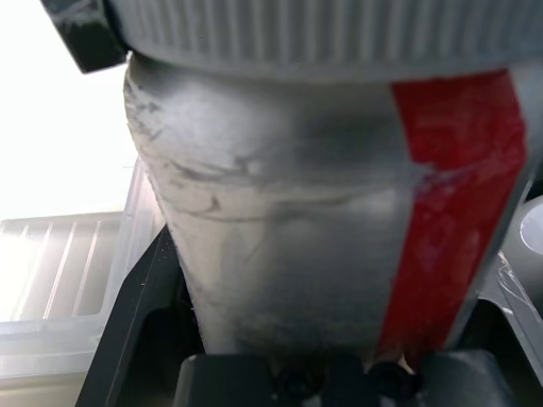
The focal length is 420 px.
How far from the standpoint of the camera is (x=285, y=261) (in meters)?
0.06

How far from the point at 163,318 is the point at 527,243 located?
0.39 metres

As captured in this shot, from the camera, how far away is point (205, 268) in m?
0.06

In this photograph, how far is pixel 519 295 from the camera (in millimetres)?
77

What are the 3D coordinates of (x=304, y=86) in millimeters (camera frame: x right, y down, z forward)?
(4, -13, 46)

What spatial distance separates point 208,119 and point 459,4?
2.9 centimetres

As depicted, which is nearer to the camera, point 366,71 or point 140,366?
point 366,71

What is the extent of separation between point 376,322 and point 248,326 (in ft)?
0.07

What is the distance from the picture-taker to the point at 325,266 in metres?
0.06

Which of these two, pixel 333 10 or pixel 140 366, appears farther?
pixel 140 366

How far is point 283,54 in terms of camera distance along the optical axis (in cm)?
4.4

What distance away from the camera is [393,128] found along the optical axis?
48 millimetres

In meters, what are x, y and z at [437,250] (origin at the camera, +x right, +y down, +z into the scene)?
(0.022, 0.006, 0.056)

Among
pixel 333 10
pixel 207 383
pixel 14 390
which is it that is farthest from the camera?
pixel 14 390

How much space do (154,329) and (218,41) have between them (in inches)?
2.24

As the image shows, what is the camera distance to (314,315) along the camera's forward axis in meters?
0.06

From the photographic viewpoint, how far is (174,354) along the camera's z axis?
0.277 ft

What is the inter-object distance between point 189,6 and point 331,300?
0.04 metres

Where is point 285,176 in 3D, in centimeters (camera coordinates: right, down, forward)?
(0.2, -0.3, 5.0)

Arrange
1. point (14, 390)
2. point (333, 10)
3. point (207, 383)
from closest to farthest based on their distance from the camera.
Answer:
1. point (333, 10)
2. point (207, 383)
3. point (14, 390)

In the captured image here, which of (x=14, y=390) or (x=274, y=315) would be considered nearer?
(x=274, y=315)

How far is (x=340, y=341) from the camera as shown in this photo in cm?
6.5
